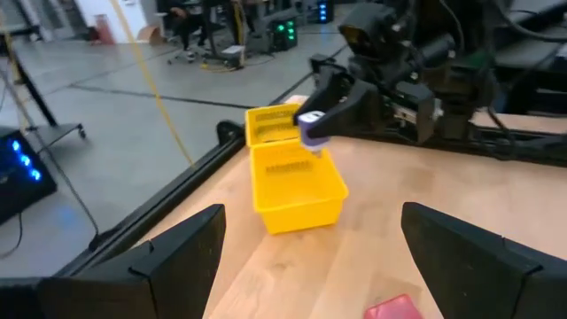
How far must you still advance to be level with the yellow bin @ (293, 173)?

34.7 cm.

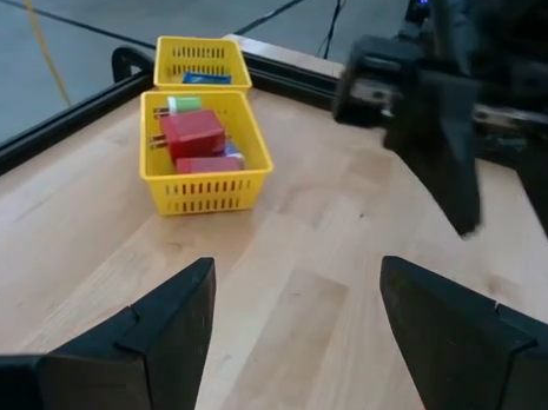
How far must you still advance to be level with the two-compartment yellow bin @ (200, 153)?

26.7 cm.

